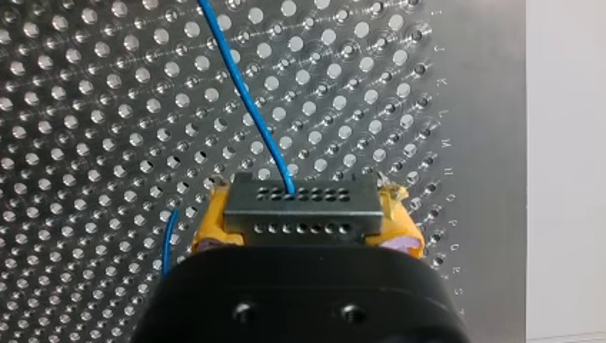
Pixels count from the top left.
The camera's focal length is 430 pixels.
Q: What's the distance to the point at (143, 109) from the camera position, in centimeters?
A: Looks like 28.7 centimeters.
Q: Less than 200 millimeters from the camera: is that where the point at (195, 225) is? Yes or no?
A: No.
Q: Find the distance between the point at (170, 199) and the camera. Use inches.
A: Maybe 12.4 inches.
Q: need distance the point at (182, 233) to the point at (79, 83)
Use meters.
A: The distance is about 0.125 meters.
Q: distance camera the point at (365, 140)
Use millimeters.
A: Depth: 312 millimeters.
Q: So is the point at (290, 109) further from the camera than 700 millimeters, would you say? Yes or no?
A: No.
